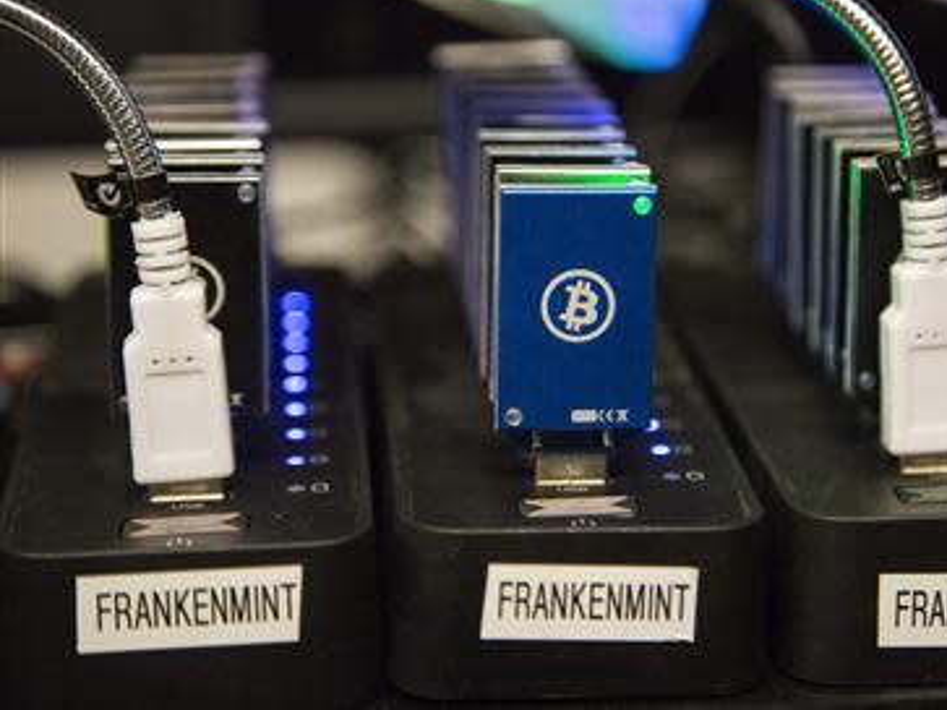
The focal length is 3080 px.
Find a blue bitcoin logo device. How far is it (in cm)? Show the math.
Pixel: (575, 298)
Edge pixels: (570, 429), (580, 170)
Apparent size = √((580 - 570)² + (429 - 170)²) = 259 px
True size ≈ 4.0 cm
Distance = focal length · true size / apparent size = 3080 · 4.0 / 259 = 47.6 cm
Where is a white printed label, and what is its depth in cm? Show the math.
Pixel: (189, 609)
Edge pixels: (79, 614), (301, 601)
Apparent size = √((301 - 79)² + (614 - 601)²) = 222 px
True size ≈ 3.4 cm
Distance = focal length · true size / apparent size = 3080 · 3.4 / 222 = 47.2 cm
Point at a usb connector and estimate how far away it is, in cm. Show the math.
Pixel: (173, 366)
Edge pixels: (160, 217), (186, 481)
Apparent size = √((186 - 160)² + (481 - 217)²) = 265 px
True size ≈ 4.1 cm
Distance = focal length · true size / apparent size = 3080 · 4.1 / 265 = 47.7 cm
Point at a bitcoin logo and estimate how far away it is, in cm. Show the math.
Pixel: (577, 306)
Edge pixels: (549, 330), (606, 280)
Apparent size = √((606 - 549)² + (330 - 280)²) = 76 px
True size ≈ 1.2 cm
Distance = focal length · true size / apparent size = 3080 · 1.2 / 76 = 48.6 cm
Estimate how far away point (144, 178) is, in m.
0.463
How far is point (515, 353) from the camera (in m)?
0.476
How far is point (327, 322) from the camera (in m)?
0.571
